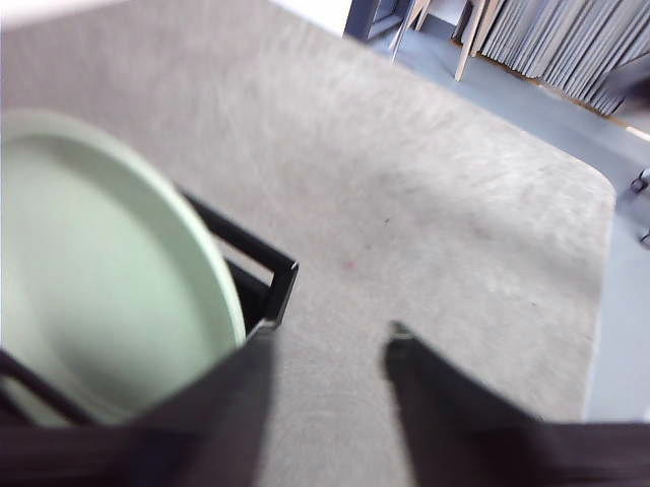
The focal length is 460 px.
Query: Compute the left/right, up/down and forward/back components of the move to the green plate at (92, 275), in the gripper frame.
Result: 5.6 inches to the left, 1.7 inches down, 5.4 inches forward
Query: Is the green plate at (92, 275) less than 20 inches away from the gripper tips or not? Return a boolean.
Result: True
